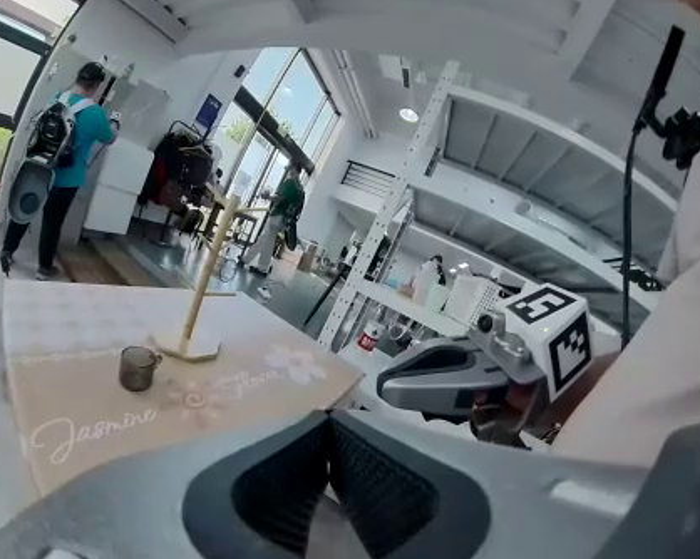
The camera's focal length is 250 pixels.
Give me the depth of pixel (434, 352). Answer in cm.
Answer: 23
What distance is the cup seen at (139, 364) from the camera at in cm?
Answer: 30
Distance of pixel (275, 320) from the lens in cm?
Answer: 87
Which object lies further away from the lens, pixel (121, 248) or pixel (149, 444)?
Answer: pixel (121, 248)
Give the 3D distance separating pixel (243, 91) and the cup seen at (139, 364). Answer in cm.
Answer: 464
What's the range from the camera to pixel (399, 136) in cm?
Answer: 589
